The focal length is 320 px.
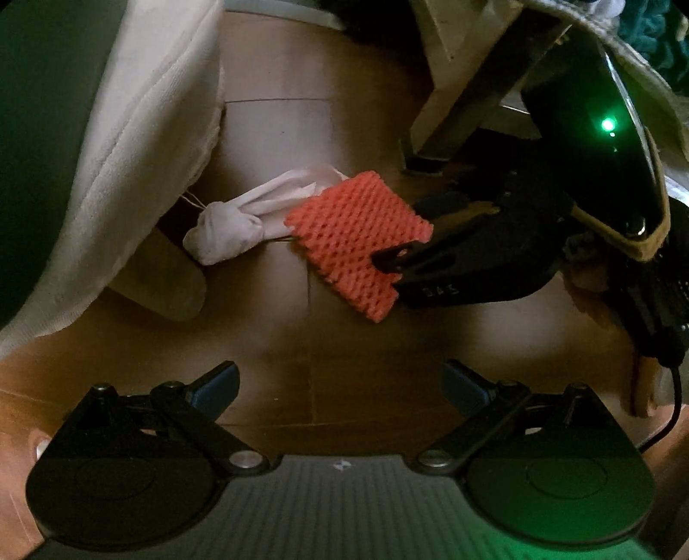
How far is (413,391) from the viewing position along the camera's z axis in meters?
0.254

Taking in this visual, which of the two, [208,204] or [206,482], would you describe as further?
[208,204]

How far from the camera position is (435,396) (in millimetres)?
255

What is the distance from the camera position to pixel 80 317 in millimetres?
222

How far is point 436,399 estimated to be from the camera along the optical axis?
0.255 meters

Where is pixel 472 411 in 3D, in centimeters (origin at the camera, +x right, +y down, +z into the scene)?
(5.0, 4.7, 11.0)

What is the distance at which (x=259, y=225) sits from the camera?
24.1 cm

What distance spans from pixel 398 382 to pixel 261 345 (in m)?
0.115

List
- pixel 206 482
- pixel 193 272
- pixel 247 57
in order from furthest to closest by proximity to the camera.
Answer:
pixel 247 57
pixel 193 272
pixel 206 482

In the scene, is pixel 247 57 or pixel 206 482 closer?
pixel 206 482

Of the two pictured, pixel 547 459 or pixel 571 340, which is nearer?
pixel 547 459

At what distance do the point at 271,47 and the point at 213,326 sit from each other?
30.8 cm

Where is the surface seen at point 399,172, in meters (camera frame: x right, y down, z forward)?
(0.053, -0.105, 0.280)

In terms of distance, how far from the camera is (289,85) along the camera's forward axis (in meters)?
0.281

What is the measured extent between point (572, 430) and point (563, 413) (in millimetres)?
13

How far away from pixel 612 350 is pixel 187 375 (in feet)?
1.572

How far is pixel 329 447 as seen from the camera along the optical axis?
240mm

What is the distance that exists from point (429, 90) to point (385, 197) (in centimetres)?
16.8

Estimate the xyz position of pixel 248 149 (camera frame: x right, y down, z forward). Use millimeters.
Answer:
(-85, -125, 265)

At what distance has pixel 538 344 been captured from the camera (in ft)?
0.915

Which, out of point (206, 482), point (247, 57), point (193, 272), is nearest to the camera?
point (206, 482)

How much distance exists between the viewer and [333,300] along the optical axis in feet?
0.837

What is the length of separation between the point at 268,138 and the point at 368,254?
14.5 cm
